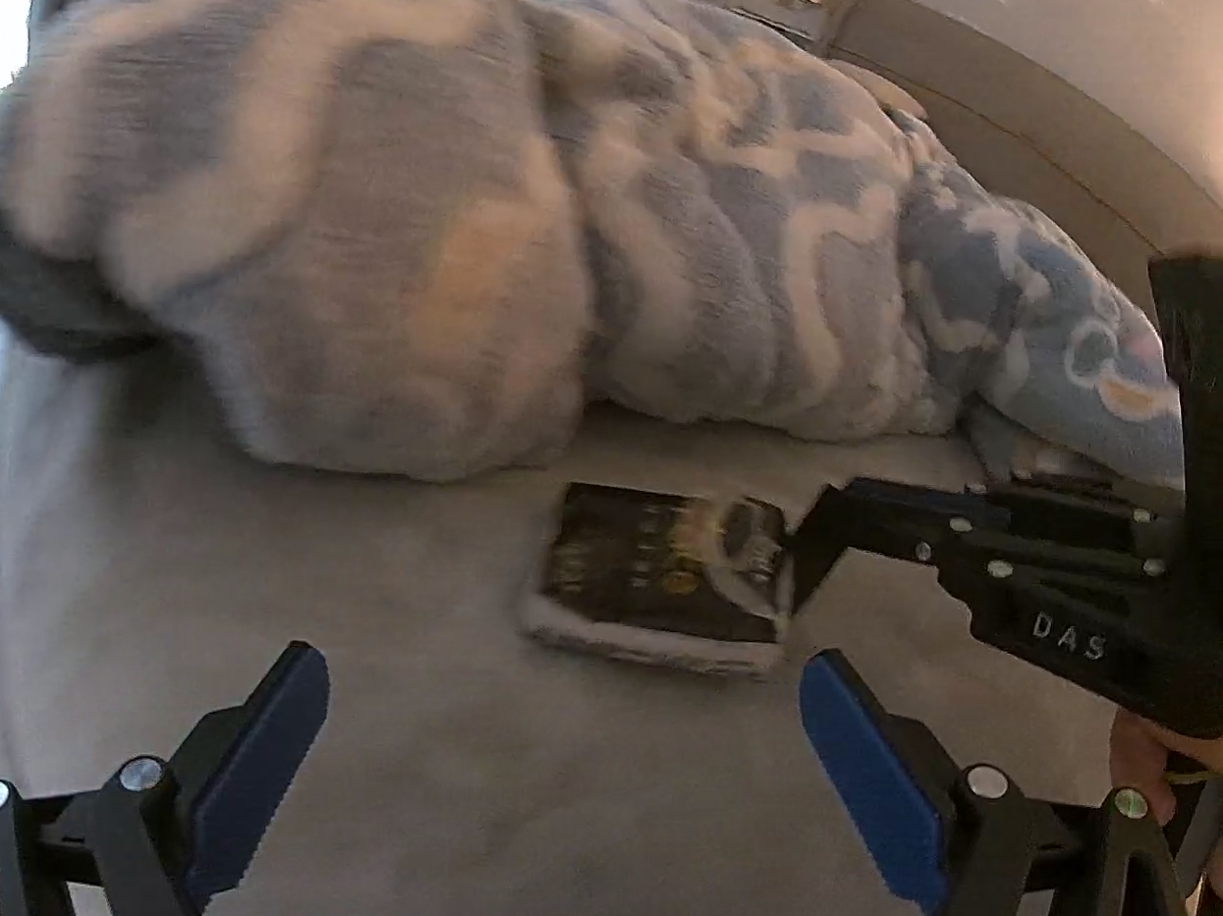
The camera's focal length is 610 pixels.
Edge to edge, how wide is the black tissue pack, in cm? Answer in JSON.
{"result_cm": 7.1}

How far is the grey bed sheet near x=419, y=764 from where the picture was taken, in cm? Answer in JSON.
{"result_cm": 12.8}

If I'm looking through this camera, how far away is the black tissue pack, in cm? Answer in JSON.
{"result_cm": 16.1}

